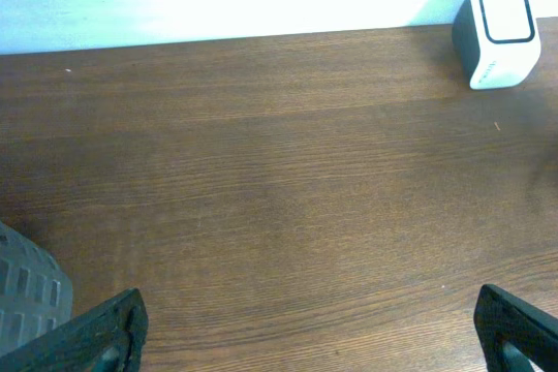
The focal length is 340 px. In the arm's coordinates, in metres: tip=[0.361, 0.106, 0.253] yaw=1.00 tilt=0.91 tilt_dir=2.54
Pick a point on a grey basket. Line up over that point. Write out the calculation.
Grey basket: at (26, 284)
Going straight down, the gripper lands at: (298, 338)
Offset right in the picture ≈ -0.214 m
Offset up in the picture ≈ 0.032 m
Picture right, in the arm's axes = (cos(yaw), sin(yaw)) = (cos(1.00), sin(1.00)) = (0.540, 0.841)
Picture up, in the arm's axes = (-sin(yaw), cos(yaw)) = (-0.841, 0.540)
Move = offset right × picture right + offset up × picture up = -0.214 × (0.540, 0.841) + 0.032 × (-0.841, 0.540) = (-0.142, -0.163) m
Target = tip + move = (0.361, 0.106) + (-0.142, -0.163) = (0.219, -0.057) m
Length of the move = √((-0.142)² + (-0.163)²) = 0.216 m
Already lined up (within 0.02 m)? 0.216 ≥ 0.02, so no
